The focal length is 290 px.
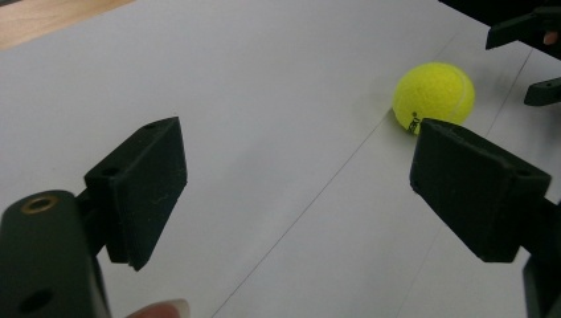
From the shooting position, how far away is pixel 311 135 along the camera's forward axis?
26.2cm

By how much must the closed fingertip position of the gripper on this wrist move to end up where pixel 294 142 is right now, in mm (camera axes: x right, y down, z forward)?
(8, -10, 147)

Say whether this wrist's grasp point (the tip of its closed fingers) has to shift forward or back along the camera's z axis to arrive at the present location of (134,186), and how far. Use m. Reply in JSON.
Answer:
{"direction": "back", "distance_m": 0.037}

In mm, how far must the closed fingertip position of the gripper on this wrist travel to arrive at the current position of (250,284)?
120

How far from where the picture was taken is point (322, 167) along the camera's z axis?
0.245 metres

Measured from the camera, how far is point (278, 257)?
0.655 feet

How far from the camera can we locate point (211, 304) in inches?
6.99

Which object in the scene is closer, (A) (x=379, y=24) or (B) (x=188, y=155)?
(B) (x=188, y=155)

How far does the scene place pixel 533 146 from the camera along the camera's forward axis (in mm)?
303

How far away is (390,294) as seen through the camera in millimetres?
199

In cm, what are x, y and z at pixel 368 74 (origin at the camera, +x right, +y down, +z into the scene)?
(9.9, -9.4, 32.1)

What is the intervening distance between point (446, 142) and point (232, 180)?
0.547 ft

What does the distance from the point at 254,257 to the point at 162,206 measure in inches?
4.97

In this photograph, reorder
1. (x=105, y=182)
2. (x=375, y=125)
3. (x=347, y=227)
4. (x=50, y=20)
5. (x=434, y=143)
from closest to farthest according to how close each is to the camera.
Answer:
1. (x=105, y=182)
2. (x=434, y=143)
3. (x=347, y=227)
4. (x=375, y=125)
5. (x=50, y=20)

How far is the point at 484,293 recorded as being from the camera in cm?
21.0

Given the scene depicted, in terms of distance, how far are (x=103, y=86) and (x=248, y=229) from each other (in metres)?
0.183

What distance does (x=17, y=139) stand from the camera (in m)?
0.215

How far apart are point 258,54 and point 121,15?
0.157 meters

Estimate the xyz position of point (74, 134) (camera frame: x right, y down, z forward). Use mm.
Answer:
(-162, -19, 225)

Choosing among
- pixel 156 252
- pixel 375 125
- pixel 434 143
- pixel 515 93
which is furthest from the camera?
pixel 515 93

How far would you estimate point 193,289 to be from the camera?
18.0cm

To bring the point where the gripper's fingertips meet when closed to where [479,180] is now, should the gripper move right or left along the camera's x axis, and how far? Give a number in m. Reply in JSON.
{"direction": "right", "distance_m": 0.047}

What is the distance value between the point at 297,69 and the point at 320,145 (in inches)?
3.85

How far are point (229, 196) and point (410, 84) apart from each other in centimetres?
18.2

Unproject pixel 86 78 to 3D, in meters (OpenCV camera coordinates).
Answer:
(-0.175, -0.072, 0.256)

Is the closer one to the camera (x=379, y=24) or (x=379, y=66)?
(x=379, y=66)

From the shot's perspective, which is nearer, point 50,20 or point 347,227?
point 347,227
